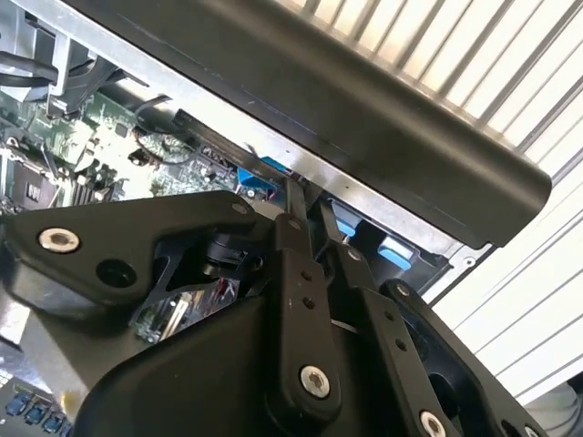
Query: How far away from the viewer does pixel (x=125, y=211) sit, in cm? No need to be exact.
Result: 8 centimetres
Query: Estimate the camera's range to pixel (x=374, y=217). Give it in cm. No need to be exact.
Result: 15 centimetres
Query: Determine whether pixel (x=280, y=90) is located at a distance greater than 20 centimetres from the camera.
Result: No
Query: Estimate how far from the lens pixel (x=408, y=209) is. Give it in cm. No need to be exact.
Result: 15 centimetres
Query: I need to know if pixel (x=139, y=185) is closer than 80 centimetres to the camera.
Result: Yes
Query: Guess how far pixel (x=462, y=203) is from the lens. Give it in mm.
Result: 141 millimetres
